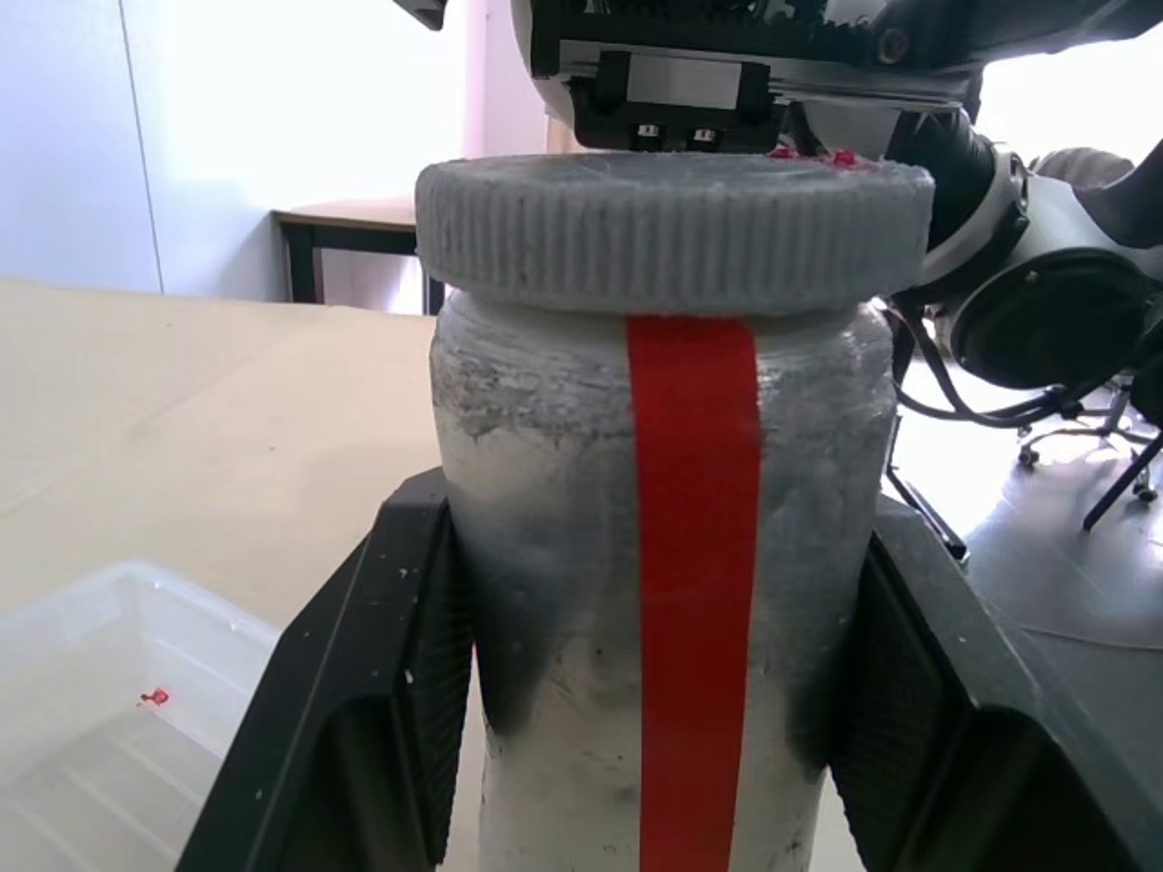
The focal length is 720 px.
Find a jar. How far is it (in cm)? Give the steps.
Position in the image: (544, 673)
Endpoints: (451, 512), (874, 512)
Apparent size = 874 - 451 = 423 px
Physical size ~ 4.2 cm
Depth = focal length * physical size / apparent size = 720 * 4.2 / 423 = 7.1 cm
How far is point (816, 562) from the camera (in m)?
0.07
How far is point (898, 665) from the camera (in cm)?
6.4
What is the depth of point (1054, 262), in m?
0.26
